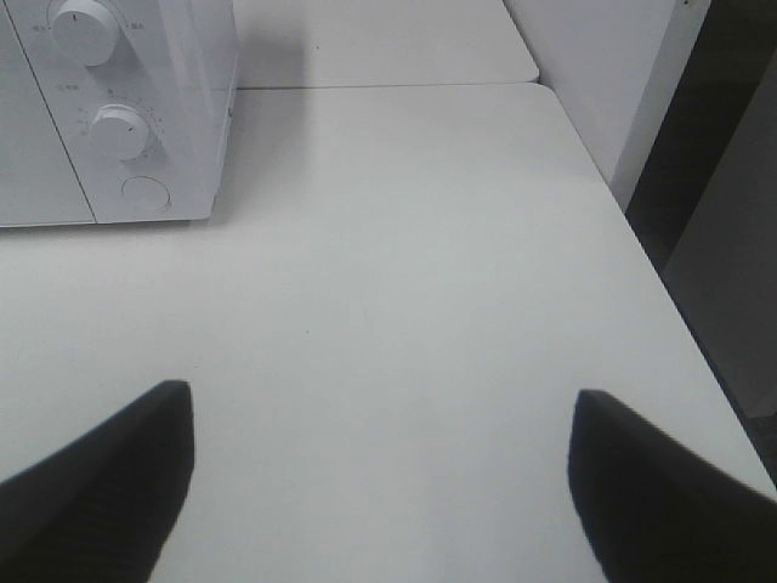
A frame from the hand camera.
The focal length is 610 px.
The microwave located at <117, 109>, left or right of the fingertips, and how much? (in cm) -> left: 18 centimetres
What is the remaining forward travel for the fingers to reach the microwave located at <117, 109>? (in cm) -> 34 centimetres
